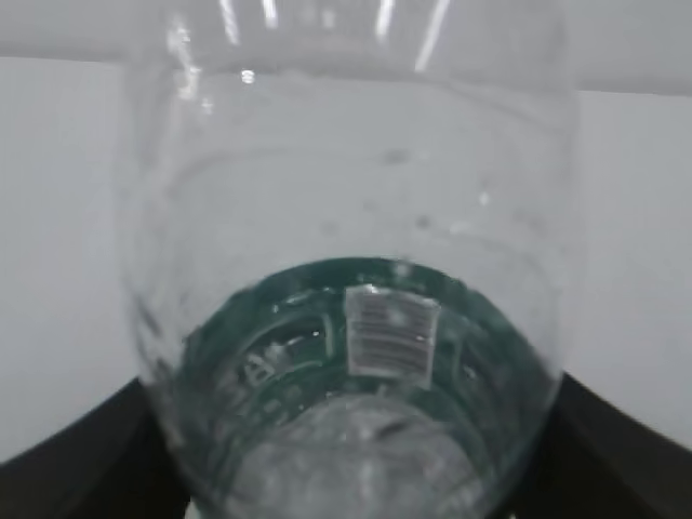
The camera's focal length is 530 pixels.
* **viewer distance to point <15, 389>:** 7.2 in
* **point <21, 212> or point <120, 331> nearer camera:** Point <120, 331>
* **sensor-to-point <651, 313> distance:** 8.2 in
* **farther from lens, point <129, 430> or point <8, 344>:** Point <8, 344>
